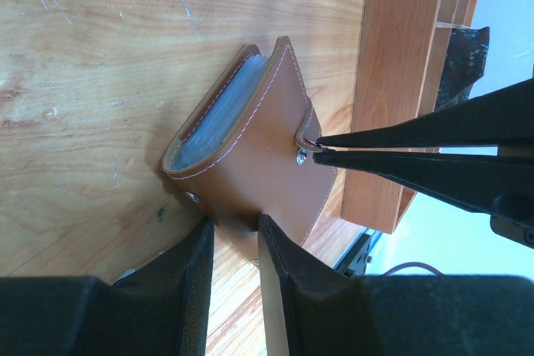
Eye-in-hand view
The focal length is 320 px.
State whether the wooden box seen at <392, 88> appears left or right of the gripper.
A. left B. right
B

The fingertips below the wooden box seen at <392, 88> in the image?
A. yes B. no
A

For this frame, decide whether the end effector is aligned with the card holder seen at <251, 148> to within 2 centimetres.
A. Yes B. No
B

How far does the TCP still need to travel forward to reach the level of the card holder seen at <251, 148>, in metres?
0.006 metres

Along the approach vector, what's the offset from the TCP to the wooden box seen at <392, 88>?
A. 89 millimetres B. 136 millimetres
B

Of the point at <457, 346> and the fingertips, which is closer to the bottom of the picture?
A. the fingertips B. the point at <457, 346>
B

